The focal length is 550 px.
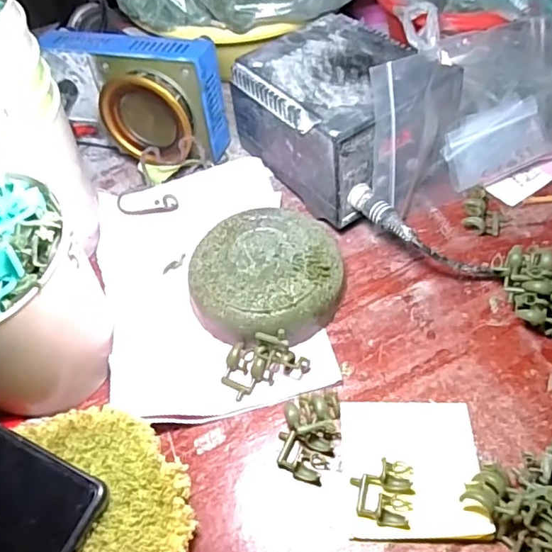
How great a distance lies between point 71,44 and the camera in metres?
0.447

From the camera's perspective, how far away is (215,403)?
0.348 meters

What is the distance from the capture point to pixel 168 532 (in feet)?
0.928

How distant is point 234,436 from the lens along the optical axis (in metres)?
0.340

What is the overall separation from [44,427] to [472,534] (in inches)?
9.42

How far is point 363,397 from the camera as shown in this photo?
1.142 ft

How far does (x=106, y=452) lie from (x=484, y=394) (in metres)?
0.227

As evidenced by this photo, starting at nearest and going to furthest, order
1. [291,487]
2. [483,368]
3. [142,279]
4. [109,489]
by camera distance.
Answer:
[109,489]
[291,487]
[483,368]
[142,279]

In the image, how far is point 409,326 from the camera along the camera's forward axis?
0.375 m

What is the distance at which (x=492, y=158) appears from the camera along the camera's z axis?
1.398 feet

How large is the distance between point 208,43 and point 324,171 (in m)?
0.144

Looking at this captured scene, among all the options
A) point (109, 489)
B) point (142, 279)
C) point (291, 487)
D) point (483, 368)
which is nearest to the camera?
point (109, 489)

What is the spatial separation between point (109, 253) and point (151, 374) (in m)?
0.122

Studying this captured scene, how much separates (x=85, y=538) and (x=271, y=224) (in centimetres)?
22.4

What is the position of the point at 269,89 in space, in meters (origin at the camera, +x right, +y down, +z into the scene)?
(-0.005, -0.135, 0.405)

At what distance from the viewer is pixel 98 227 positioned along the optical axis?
0.437 metres

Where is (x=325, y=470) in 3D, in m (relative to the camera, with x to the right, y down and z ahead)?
(0.029, 0.114, 0.323)

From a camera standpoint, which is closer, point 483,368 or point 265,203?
point 483,368

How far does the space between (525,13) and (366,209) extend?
8.24 inches

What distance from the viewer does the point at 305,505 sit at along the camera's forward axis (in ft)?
1.029

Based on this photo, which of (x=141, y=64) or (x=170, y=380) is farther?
(x=141, y=64)

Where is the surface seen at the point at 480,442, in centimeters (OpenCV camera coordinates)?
(11.9, 9.7, 32.4)

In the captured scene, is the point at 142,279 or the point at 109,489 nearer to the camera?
the point at 109,489
